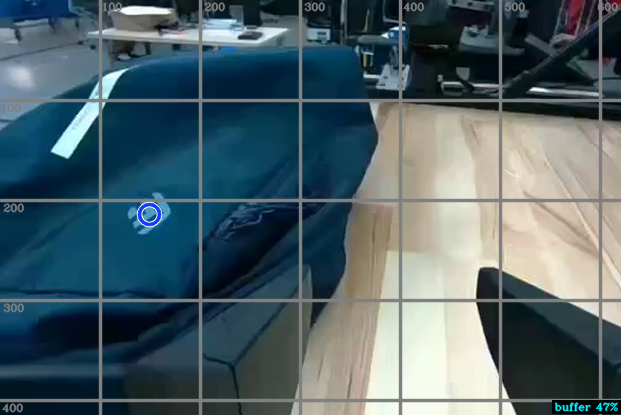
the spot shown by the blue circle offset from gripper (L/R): left: 14.3cm
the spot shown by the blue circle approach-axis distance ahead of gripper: 14.0cm
